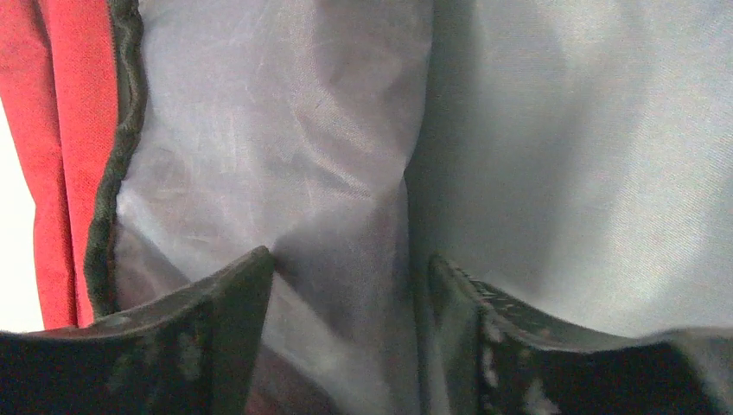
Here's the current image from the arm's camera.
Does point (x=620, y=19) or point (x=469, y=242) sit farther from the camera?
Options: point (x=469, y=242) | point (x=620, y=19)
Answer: point (x=469, y=242)
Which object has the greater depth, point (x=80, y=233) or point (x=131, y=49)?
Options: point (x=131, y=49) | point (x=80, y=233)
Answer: point (x=80, y=233)
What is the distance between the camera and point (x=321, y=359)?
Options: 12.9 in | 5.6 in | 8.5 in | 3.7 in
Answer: 5.6 in
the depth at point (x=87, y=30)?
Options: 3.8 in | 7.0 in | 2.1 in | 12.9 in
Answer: 7.0 in
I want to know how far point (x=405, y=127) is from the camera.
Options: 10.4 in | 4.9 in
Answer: 4.9 in
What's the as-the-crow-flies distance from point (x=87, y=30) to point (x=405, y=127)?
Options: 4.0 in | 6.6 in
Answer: 6.6 in
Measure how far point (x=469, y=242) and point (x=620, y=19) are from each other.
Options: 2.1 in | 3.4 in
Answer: 3.4 in
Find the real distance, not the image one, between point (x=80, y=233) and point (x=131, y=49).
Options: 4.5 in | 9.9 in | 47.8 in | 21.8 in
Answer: 4.5 in
